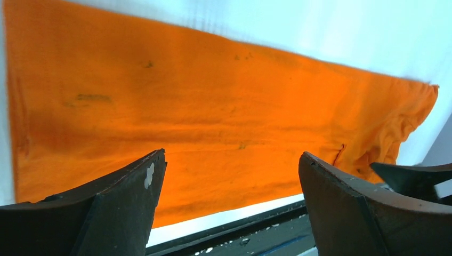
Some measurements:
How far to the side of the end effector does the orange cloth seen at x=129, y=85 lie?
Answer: My estimate is 7.8cm to the left.
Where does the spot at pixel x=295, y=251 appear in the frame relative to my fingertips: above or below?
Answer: The spot at pixel x=295, y=251 appears below the fingertips in the frame.
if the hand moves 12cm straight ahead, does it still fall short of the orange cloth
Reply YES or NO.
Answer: NO
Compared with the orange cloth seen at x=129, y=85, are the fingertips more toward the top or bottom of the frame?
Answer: The fingertips are nearer the bottom of the frame than the orange cloth seen at x=129, y=85.
